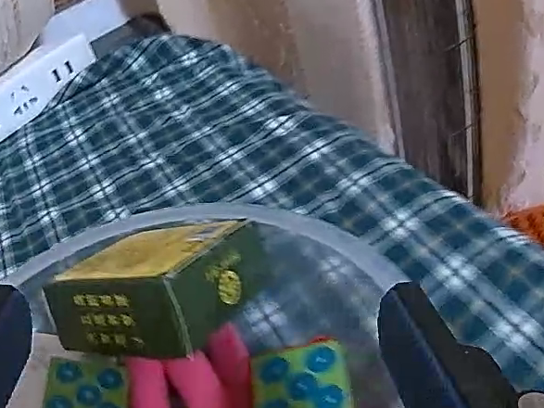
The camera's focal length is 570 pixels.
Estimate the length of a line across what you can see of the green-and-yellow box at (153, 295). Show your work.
Real size ~ 9.0 cm
Opposite edges: (52, 323), (267, 265)
Apparent size = sqrt((267 - 52)**2 + (323 - 265)**2) = 223 px
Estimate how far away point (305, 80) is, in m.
0.582
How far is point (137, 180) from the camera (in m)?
0.359
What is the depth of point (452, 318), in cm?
20.6
